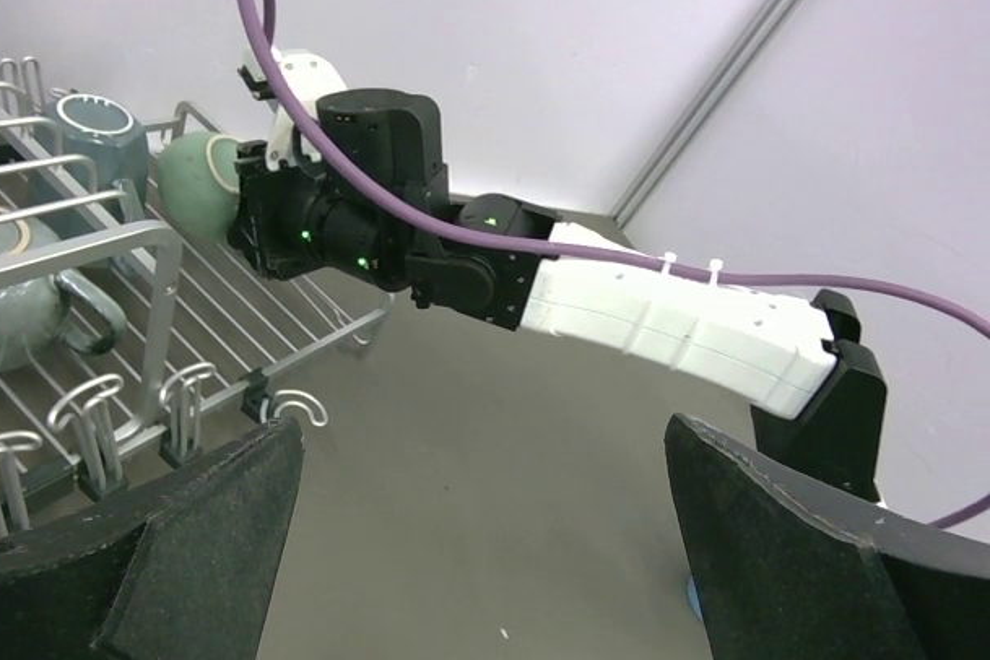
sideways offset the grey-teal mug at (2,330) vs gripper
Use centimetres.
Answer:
Roughly 28.8 cm left for the grey-teal mug at (2,330).
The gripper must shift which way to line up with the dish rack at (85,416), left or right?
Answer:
Hmm, left.
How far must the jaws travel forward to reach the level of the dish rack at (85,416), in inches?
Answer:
4.1 in forward.
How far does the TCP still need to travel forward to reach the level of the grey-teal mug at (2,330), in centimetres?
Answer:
16.7 cm in the pointing direction.
